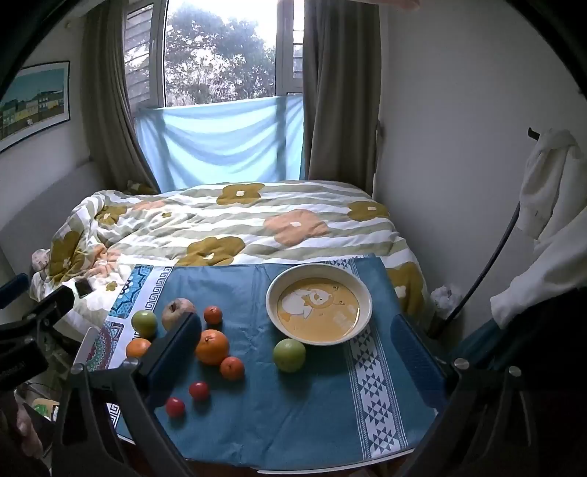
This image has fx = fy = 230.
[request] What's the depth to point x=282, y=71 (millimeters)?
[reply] 1291 millimeters
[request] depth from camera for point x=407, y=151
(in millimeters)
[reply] 1075 millimeters
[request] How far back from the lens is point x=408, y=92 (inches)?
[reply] 36.9 inches
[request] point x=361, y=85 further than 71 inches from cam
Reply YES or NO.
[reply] NO
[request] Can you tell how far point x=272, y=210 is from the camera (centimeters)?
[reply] 114.6 centimeters
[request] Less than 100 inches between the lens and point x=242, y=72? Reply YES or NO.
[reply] YES
